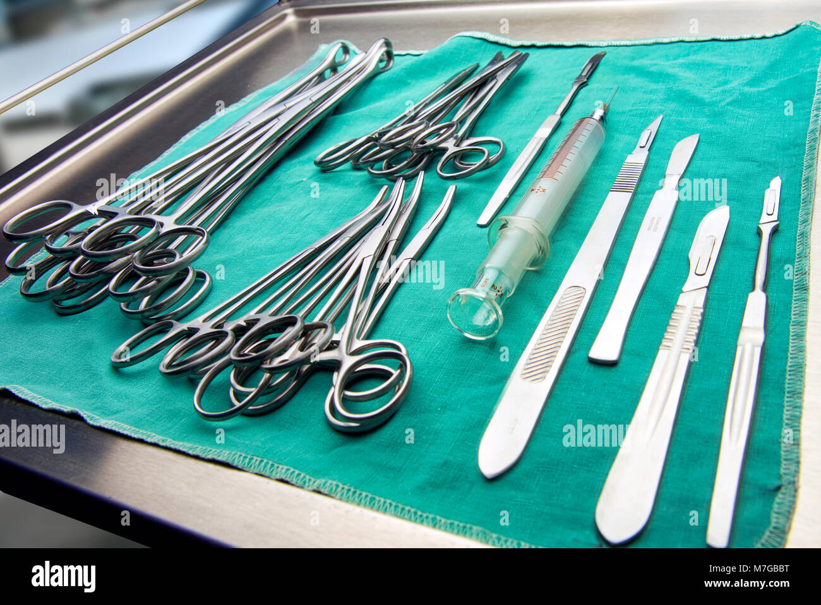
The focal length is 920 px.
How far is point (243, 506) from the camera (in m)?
0.314
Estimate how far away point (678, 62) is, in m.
0.513
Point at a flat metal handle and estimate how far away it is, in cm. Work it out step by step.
Pixel: (650, 428)
Edges: (613, 544), (697, 290)
Size in the image = √((697 - 613)² + (544 - 290)²) = 268 px
True size ≈ 9.1 cm
Distance from the camera = focal length · true size / size in the image = 920 · 9.1 / 268 = 31.2 cm
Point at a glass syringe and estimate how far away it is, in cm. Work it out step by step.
Pixel: (526, 231)
Edges: (462, 332), (607, 103)
Size in the image = √((607 - 462)² + (332 - 103)²) = 271 px
True size ≈ 11.5 cm
Distance from the camera = focal length · true size / size in the image = 920 · 11.5 / 271 = 39.0 cm
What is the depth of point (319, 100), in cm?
53.4
